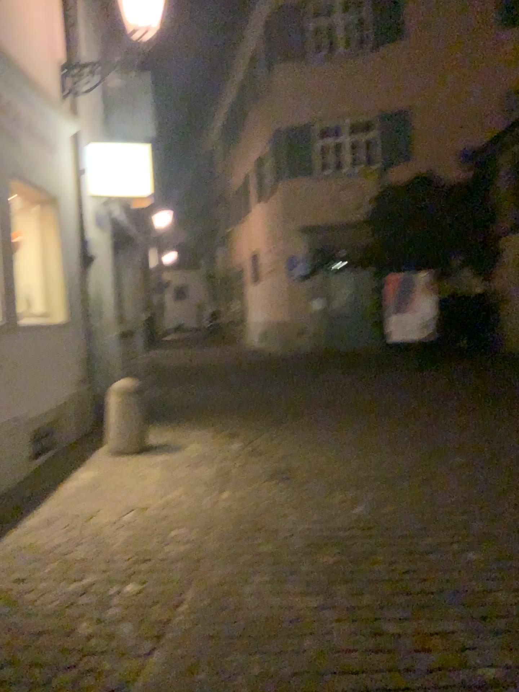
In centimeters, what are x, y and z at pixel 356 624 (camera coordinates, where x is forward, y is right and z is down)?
(259, 44, 128)

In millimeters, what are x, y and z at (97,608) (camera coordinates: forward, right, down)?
(2740, -766, 1283)

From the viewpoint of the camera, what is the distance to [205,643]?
245cm

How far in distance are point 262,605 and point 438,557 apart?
1125mm

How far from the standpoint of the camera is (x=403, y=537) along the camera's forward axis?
11.6 ft

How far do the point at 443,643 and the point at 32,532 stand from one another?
2.56m

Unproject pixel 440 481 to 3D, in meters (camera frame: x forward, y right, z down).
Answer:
(4.64, 1.47, 1.15)

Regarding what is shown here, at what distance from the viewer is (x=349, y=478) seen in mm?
4711

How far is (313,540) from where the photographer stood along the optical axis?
3488 millimetres

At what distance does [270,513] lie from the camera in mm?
3957

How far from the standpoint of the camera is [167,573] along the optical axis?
10.1 feet

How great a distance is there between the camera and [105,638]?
2.50 m

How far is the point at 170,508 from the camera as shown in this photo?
410cm

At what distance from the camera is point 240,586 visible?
9.63 feet
